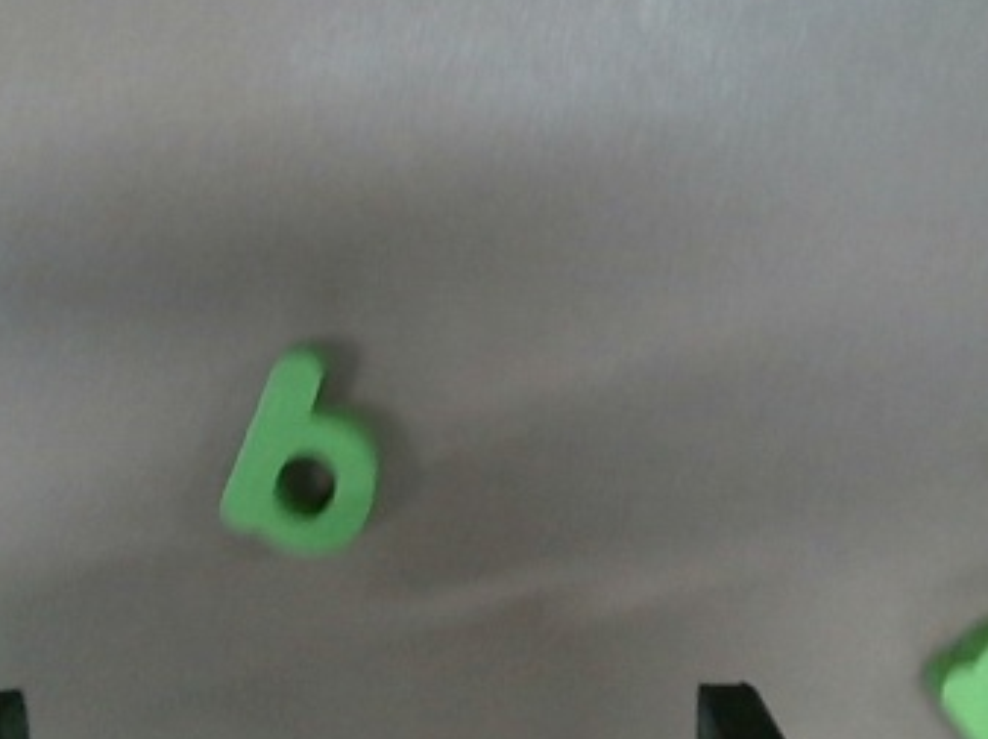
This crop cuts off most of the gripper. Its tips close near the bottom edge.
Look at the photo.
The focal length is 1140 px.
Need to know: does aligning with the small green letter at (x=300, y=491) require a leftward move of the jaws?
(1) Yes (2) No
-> 1
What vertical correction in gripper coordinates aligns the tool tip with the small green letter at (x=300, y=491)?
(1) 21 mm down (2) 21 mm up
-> 2
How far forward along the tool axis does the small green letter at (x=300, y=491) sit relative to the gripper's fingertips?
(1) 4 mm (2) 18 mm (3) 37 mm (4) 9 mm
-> 3
